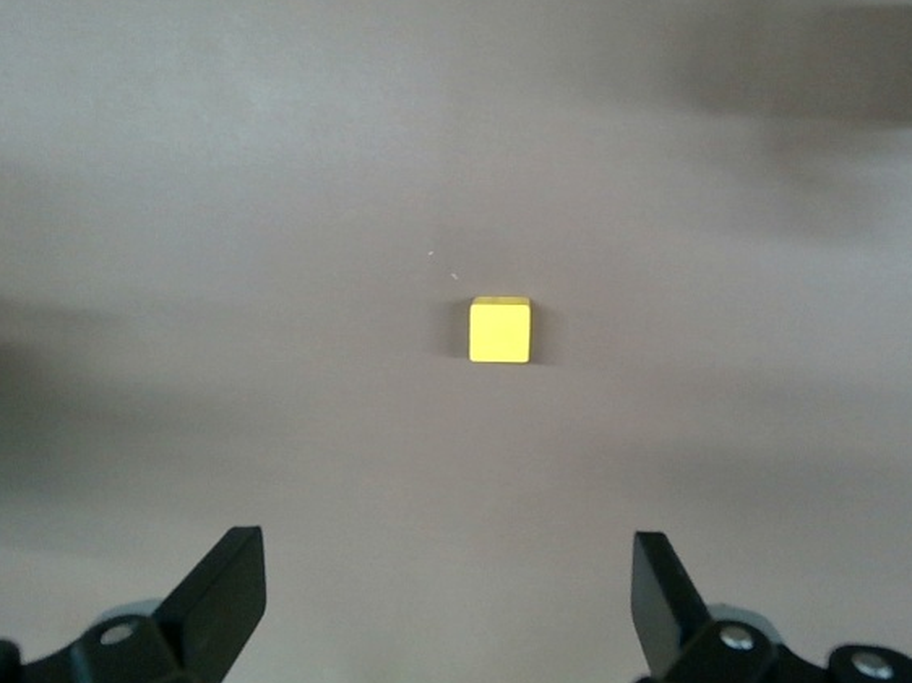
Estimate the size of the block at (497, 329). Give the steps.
Actual size ≈ 5.5 cm
Edge pixels: (465, 328), (532, 331)
Size in the image = √((532 - 465)² + (331 - 328)²) = 67 px
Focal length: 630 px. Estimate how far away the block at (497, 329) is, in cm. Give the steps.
Distance = focal length × actual size / size in the image = 630 × 5.5 / 67 = 51.7 cm
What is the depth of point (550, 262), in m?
0.568
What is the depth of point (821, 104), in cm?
53.3
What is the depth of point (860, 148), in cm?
53.7
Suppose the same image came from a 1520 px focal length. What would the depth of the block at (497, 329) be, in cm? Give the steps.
Distance = focal length × actual size / size in the image = 1520 × 5.5 / 67 = 124.8 cm
